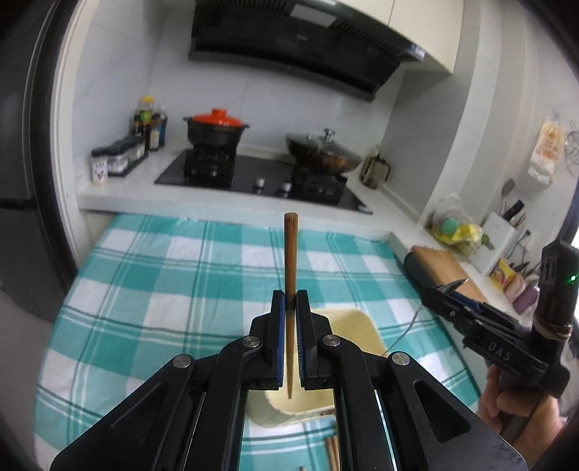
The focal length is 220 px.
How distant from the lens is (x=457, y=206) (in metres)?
0.727

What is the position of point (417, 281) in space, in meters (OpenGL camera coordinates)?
(0.376, -0.120, -0.565)

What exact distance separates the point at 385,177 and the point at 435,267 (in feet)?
2.151

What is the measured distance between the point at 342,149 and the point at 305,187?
210mm

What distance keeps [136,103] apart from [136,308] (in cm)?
86.6

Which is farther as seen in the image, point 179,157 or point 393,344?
point 179,157

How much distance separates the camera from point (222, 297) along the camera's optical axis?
0.395 m

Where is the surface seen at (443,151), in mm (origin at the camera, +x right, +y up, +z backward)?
(636, 359, -699)

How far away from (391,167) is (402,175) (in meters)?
0.102

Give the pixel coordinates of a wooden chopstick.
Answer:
(290, 275)

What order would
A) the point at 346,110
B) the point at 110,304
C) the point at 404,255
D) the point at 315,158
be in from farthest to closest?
the point at 346,110, the point at 315,158, the point at 404,255, the point at 110,304

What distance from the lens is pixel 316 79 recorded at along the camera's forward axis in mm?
801

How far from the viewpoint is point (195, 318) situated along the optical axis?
1.118 ft

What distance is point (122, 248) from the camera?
40.4cm

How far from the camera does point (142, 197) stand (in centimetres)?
49.6

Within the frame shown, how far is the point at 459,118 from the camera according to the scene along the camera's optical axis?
0.588 metres

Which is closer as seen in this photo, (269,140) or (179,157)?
(179,157)

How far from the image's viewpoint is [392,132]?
3.300ft
